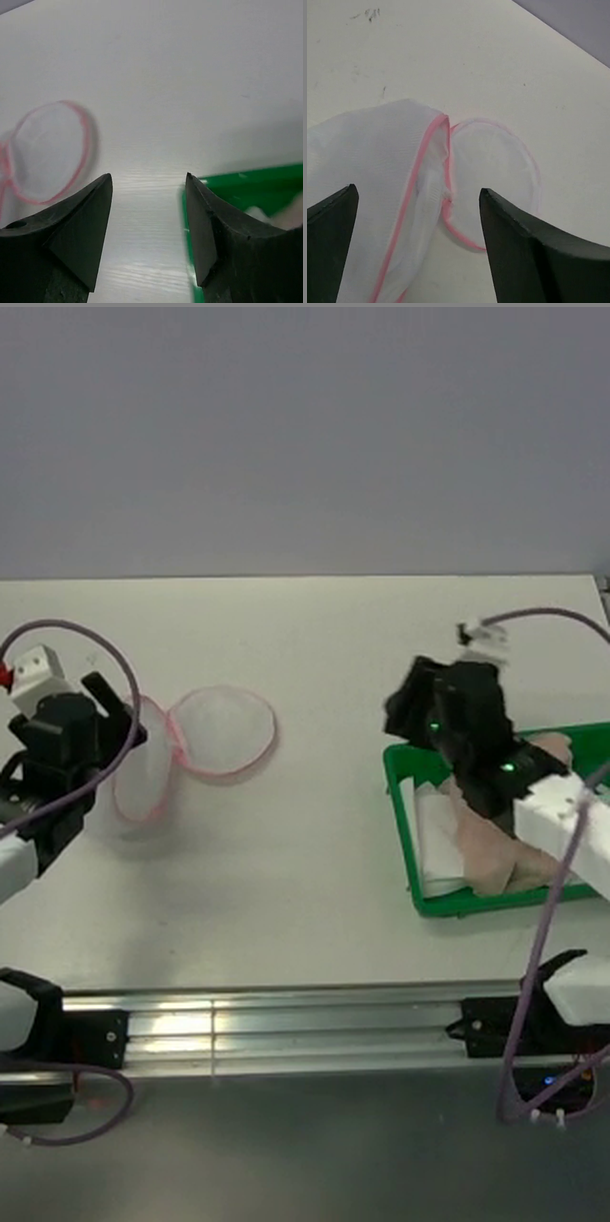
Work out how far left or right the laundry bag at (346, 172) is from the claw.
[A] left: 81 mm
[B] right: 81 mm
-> A
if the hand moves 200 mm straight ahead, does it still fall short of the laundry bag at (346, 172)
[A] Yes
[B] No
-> B
